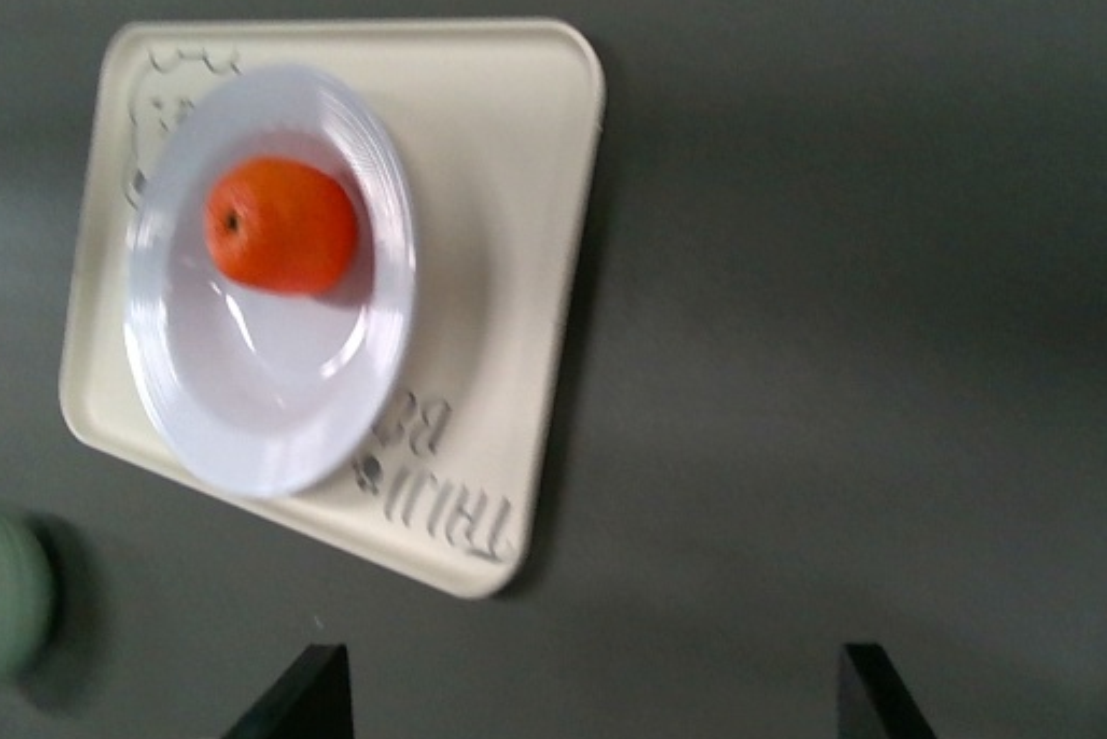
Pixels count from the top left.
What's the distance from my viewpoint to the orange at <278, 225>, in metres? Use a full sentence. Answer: The camera sees the orange at <278, 225> at a depth of 0.398 metres.
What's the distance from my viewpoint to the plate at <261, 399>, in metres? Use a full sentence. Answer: The camera sees the plate at <261, 399> at a depth of 0.472 metres.
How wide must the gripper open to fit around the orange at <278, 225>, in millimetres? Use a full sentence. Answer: Measured across, the orange at <278, 225> comes to 72 millimetres.
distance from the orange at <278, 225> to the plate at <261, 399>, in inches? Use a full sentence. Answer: The real-world distance between the orange at <278, 225> and the plate at <261, 399> is approximately 4.7 inches.
